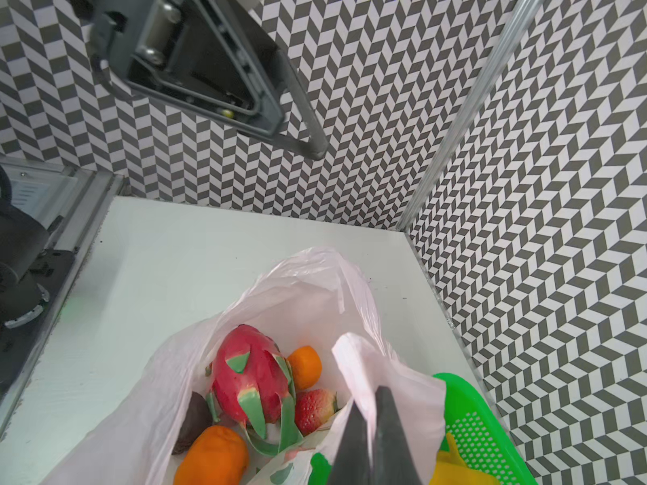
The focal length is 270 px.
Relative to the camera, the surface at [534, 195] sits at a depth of 18.9in.
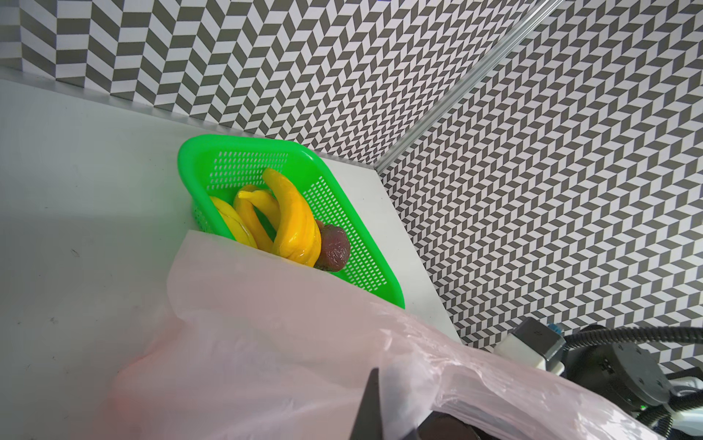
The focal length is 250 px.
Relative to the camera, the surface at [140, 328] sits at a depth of 10.8in.
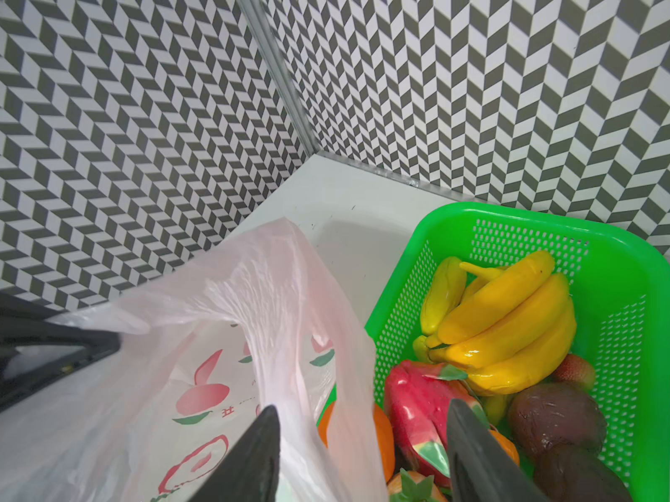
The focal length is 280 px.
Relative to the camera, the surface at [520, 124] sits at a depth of 14.7in.
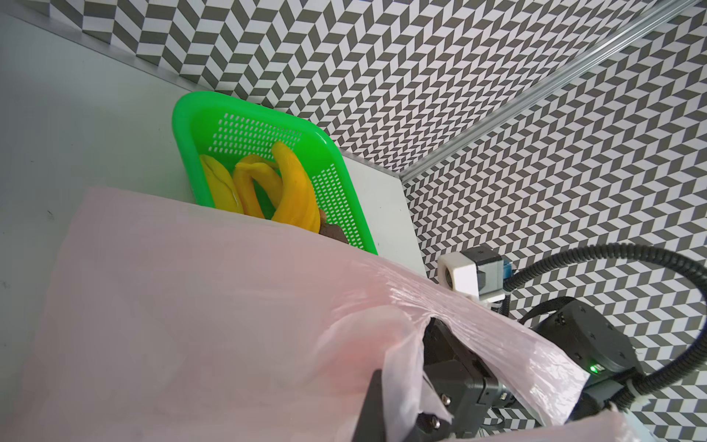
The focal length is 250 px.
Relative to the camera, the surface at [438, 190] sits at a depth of 33.2in.
